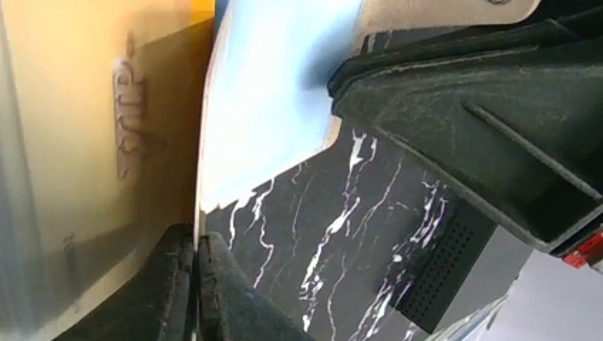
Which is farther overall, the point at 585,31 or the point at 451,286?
the point at 451,286

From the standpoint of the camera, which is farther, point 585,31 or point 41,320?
point 585,31

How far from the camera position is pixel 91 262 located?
0.418ft

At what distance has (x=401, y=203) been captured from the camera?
0.332 metres

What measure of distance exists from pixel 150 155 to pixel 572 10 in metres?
0.132

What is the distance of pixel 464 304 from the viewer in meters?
0.445

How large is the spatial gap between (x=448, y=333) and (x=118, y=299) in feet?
1.755

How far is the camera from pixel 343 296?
33.6cm

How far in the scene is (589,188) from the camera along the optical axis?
19.0 cm

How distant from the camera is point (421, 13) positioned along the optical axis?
19.2 cm

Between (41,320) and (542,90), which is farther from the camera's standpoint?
(542,90)

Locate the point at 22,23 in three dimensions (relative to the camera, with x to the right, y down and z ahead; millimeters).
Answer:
(-43, -23, 90)

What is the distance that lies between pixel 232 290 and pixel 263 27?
82 millimetres

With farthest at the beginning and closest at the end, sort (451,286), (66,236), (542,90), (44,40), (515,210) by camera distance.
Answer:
1. (451,286)
2. (515,210)
3. (542,90)
4. (66,236)
5. (44,40)

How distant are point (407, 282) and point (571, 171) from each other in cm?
23.5

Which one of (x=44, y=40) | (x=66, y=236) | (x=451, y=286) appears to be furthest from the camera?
(x=451, y=286)

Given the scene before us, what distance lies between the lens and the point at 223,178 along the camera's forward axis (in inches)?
7.14

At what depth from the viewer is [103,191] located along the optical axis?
12.2cm

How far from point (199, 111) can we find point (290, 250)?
0.130 metres

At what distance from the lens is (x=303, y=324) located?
0.317 metres

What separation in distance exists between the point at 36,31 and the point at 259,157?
104 millimetres

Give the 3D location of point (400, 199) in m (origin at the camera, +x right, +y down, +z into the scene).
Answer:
(0.049, 0.015, 0.326)

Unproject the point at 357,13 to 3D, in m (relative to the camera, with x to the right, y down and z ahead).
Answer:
(0.016, -0.047, 0.187)
